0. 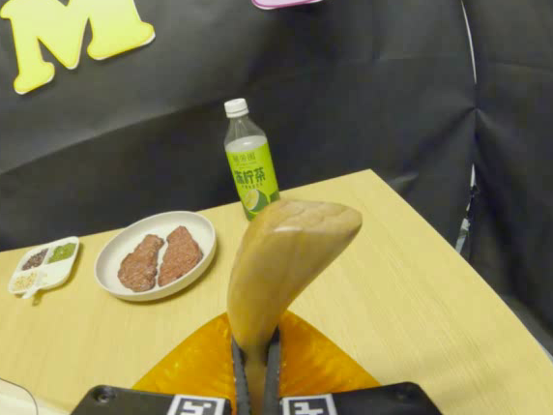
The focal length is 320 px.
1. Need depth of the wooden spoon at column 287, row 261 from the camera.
around 0.088 metres
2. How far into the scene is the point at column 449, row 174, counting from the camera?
around 0.763 metres
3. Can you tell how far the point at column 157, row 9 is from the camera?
around 0.463 metres
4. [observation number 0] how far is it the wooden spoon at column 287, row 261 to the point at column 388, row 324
around 0.245 metres
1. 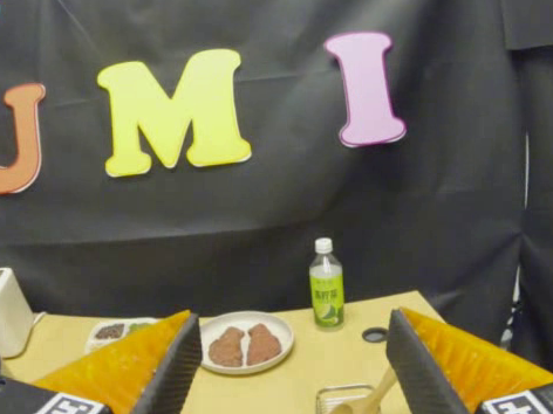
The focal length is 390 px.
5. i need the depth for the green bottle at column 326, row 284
around 0.673 metres
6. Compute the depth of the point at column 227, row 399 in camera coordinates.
around 0.534 metres
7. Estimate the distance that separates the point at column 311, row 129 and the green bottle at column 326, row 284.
around 0.408 metres
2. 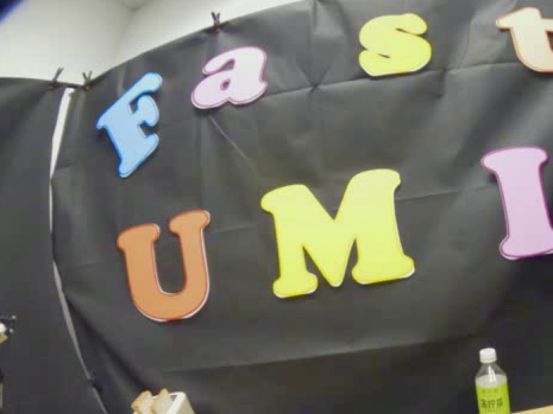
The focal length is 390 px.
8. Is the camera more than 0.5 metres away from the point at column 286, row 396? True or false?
true
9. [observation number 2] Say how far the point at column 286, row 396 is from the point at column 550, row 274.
around 0.755 metres
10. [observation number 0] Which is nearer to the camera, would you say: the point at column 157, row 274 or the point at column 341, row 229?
the point at column 341, row 229
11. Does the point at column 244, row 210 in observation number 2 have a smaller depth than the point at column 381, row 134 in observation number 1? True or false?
false
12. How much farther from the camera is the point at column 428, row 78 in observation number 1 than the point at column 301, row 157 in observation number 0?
0.175 metres
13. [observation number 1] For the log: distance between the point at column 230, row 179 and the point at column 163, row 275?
around 0.316 metres
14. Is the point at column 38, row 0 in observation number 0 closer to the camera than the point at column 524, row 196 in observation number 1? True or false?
true
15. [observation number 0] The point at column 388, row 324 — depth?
around 0.275 metres
